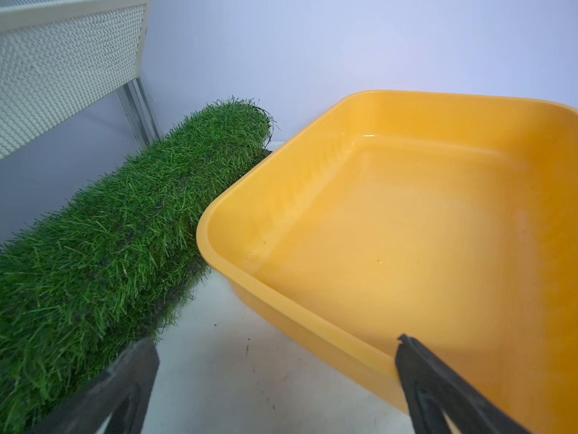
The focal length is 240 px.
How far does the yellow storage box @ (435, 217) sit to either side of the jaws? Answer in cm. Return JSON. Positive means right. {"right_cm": 16.8}
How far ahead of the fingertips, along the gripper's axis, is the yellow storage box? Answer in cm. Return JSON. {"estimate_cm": 17.3}
